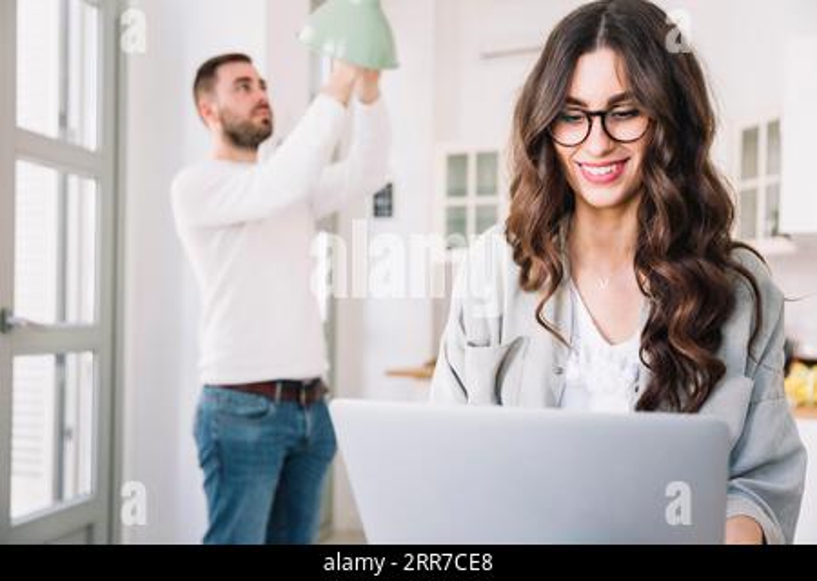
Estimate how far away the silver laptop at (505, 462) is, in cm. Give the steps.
Opposite edges: (347, 472), (727, 472)
Real size ≈ 24.6 cm
Size in pixels = 727 - 347 = 380 px
Focal length ≈ 780 px
Distance from the camera = focal length * real size / size in pixels = 780 * 24.6 / 380 = 50.5 cm
